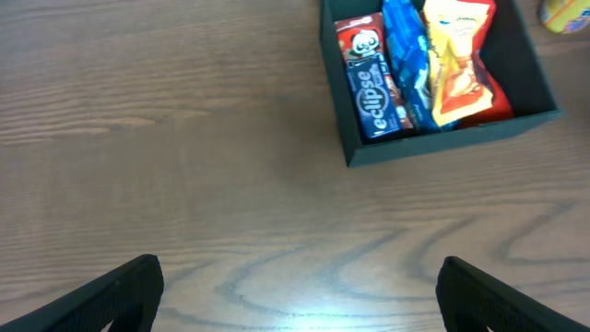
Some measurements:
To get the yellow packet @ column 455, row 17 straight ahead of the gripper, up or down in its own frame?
Up.
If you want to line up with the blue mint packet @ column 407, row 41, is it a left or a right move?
Right.
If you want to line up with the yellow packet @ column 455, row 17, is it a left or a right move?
Right.
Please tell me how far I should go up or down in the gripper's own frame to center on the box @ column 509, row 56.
3.7 cm up.
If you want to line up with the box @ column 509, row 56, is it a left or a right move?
Right.
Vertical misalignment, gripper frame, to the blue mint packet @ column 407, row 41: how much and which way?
5.2 cm up.
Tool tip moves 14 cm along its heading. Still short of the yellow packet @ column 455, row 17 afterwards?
Yes.
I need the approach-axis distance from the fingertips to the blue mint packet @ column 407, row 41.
Approximately 27.6 cm.
